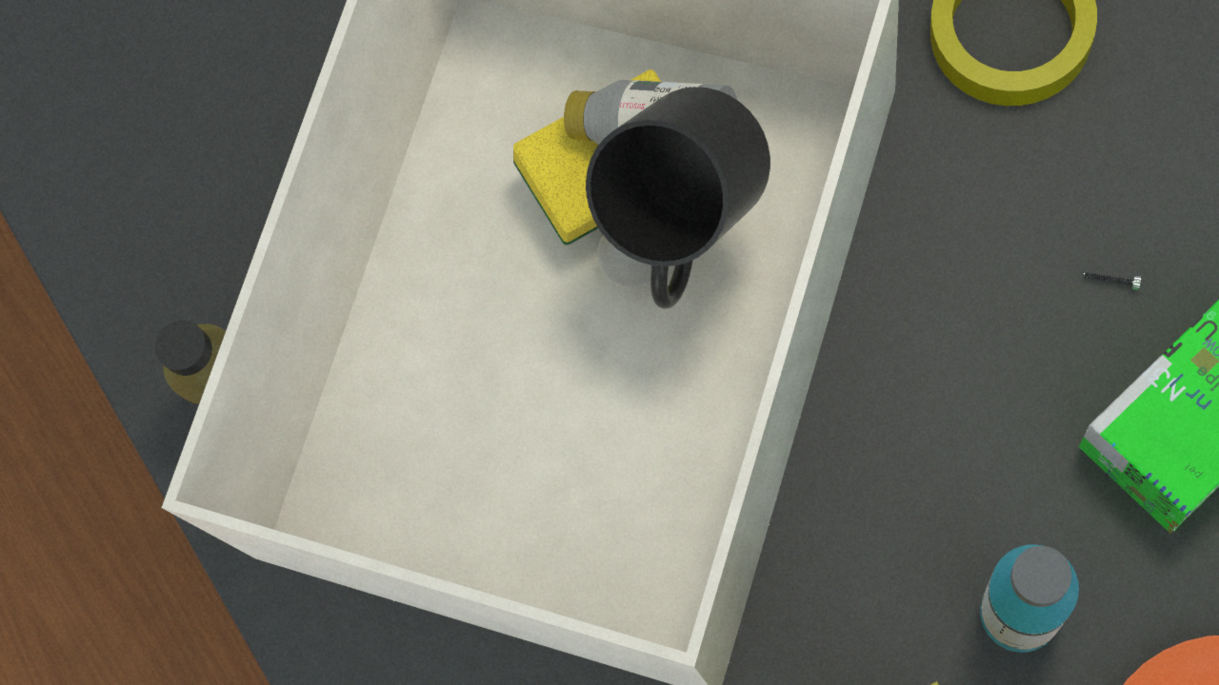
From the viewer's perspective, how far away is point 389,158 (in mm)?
1237

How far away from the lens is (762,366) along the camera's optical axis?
1.197 m

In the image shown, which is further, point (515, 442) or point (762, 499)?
point (515, 442)

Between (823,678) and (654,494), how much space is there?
15.0cm

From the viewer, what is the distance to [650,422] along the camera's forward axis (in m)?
1.196

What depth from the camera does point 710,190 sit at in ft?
3.715

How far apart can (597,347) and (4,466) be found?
3.092ft

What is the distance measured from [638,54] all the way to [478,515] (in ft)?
1.043

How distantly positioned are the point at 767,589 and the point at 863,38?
1.100 feet

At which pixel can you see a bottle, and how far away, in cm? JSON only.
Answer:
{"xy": [1029, 597], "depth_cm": 100.0}

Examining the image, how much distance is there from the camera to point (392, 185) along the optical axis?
4.121 feet

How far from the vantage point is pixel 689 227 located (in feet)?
3.720

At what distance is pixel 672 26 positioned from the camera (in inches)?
48.50

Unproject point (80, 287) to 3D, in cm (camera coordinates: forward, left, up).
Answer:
(127.2, 34.7, 3.6)

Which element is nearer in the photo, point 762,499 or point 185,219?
point 762,499

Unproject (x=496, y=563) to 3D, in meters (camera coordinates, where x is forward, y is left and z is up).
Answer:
(1.184, 0.069, -0.135)

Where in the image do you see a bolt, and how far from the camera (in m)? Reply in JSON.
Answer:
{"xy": [1132, 283], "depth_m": 1.178}

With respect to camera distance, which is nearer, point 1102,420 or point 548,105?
point 1102,420

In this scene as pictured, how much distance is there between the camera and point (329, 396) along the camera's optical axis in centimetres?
122.7
